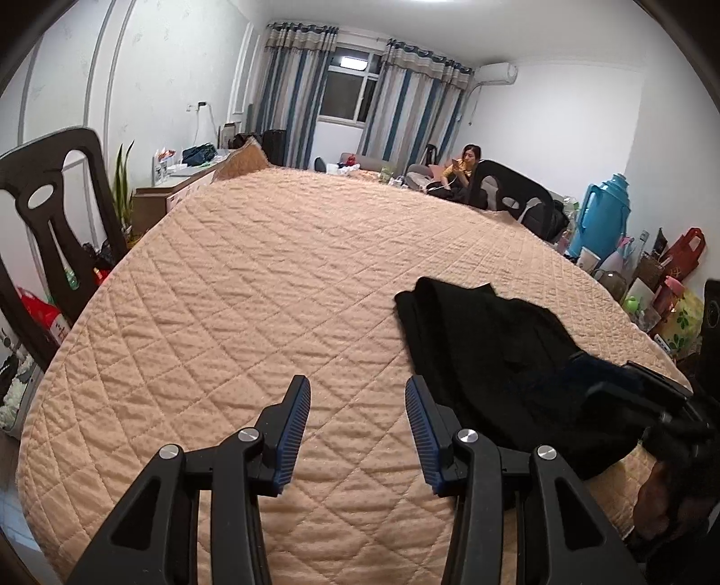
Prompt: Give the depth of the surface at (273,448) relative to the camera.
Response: It's roughly 7.2 cm from the lens.

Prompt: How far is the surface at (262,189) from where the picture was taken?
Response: Approximately 45.8 cm.

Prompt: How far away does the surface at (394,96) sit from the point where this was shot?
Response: Approximately 332.8 cm.

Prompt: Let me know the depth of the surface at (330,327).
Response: Its depth is about 21.7 cm.

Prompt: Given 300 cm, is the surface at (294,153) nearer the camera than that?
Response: no

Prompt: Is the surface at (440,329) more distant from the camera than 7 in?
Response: yes

